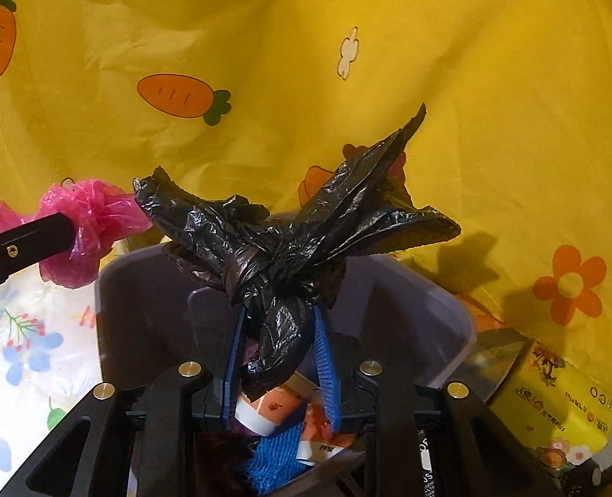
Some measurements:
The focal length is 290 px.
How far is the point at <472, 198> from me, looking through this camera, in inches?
10.4 in
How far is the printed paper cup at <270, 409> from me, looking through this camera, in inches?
10.0 in
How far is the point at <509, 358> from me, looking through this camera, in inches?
8.8 in
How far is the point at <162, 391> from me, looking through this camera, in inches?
2.4 in
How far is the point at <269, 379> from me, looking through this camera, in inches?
4.1 in
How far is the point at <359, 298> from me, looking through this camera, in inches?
10.8 in
